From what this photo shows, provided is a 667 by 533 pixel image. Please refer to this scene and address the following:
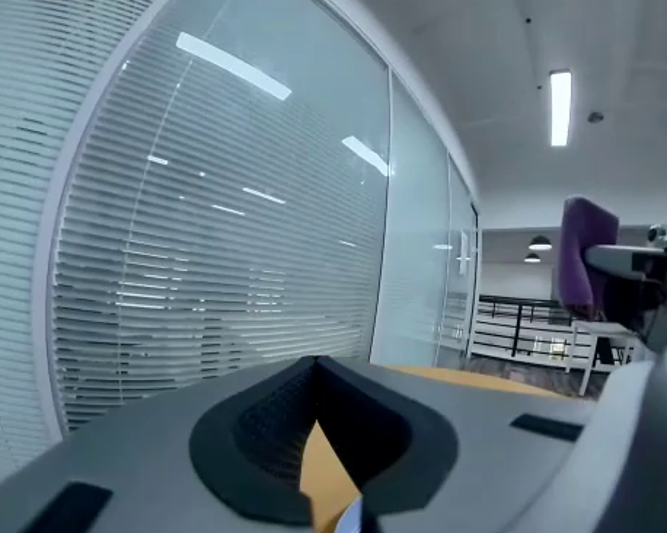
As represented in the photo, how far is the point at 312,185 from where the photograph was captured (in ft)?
2.322

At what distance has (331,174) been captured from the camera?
76.9 cm

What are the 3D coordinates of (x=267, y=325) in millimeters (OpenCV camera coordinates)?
(-191, 175, 616)

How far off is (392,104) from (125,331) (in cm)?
155.7

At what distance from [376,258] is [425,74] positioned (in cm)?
204.9

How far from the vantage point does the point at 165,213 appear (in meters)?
0.403

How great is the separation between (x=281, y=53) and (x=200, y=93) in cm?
38.0

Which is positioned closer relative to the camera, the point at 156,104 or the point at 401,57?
the point at 156,104

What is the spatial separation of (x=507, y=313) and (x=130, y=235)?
4505 millimetres

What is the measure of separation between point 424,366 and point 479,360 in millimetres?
2428

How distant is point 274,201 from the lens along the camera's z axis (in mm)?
609

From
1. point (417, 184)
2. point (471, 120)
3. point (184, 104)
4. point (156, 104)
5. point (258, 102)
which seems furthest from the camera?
point (471, 120)

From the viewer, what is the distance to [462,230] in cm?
232.9

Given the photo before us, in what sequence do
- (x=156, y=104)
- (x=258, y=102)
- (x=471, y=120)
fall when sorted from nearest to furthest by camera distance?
1. (x=156, y=104)
2. (x=258, y=102)
3. (x=471, y=120)

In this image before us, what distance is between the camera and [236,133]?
0.501m

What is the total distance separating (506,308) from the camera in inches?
128.52

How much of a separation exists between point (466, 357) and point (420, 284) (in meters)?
2.832

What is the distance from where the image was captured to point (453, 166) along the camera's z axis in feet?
6.858

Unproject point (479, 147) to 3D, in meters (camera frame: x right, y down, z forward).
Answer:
(2.365, -1.825, 2.919)

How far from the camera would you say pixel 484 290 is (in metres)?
5.407

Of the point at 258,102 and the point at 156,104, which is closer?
the point at 156,104

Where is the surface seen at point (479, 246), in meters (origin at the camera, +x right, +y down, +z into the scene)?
(2.427, -0.294, 3.343)

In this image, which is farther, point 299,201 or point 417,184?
point 417,184
